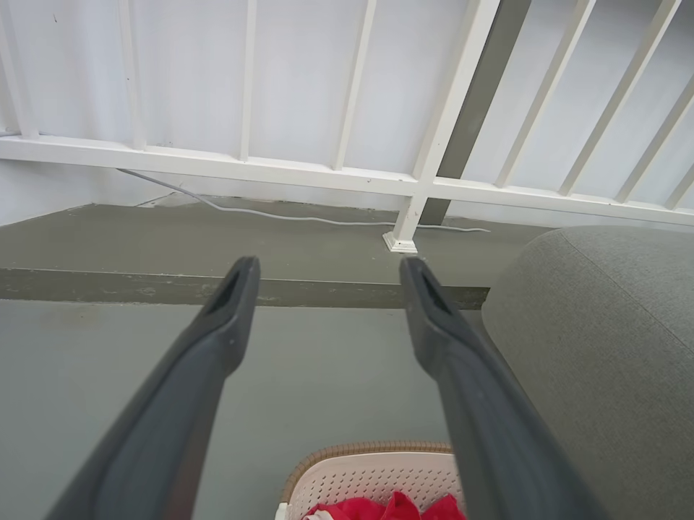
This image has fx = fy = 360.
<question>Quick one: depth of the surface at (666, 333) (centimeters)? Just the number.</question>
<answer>41.6</answer>
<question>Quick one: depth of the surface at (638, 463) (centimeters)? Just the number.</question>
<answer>40.5</answer>
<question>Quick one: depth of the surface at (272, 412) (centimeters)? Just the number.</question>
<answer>55.6</answer>
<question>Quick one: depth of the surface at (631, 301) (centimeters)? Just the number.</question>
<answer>45.7</answer>
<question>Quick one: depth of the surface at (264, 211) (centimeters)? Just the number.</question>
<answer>90.3</answer>
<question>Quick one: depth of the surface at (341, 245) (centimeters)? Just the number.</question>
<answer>84.2</answer>
